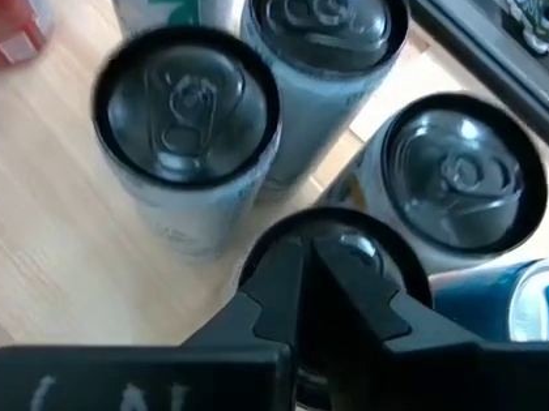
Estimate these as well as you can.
Q1. For a viewer looking at a mirror reflection of this photo, which item sits on the right-hand side, the tall can near (187, 123) or the slim can near (446, 175)?
A. the slim can
B. the tall can
A1. B. the tall can

Q2. Assuming the lens faces south, is the tall can near (187, 123) east or west of the slim can near (446, 175)?
A. west
B. east
A2. B. east

